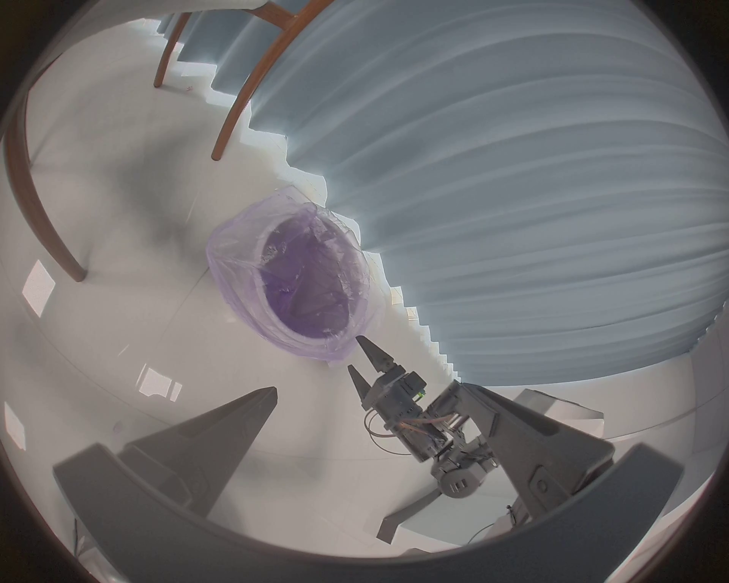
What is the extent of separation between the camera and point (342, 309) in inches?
13.90

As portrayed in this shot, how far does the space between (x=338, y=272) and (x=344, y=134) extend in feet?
1.282

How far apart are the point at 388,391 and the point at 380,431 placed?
702mm

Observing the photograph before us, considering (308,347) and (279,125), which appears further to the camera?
(279,125)

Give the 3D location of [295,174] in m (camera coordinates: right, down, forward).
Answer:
(-0.237, -0.401, 0.583)

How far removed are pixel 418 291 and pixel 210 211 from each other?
0.846 metres

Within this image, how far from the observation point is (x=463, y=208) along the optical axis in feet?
1.736

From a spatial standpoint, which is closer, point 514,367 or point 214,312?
point 214,312

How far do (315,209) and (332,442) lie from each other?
2.266 ft

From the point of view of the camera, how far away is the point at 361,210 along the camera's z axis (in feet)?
2.211

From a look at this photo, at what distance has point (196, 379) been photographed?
30.9 cm

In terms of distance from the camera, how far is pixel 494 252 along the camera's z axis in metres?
0.602

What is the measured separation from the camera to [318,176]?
63.1 cm

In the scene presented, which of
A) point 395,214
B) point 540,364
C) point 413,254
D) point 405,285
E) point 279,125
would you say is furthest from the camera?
point 540,364

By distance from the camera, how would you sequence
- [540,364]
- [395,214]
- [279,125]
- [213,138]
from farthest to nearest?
[540,364] > [395,214] > [279,125] > [213,138]

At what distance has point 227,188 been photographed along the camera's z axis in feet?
1.318

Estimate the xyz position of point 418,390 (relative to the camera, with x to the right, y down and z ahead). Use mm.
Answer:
(73, 137, 254)

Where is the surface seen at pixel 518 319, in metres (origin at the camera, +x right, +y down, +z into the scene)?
(0.767, 0.135, 0.839)

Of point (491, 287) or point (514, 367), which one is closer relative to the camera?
point (491, 287)

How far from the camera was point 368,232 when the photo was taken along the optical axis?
29.18 inches

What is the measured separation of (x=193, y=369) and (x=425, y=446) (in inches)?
17.73

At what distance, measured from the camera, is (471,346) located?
1.156 meters

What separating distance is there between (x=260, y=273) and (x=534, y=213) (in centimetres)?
73.5
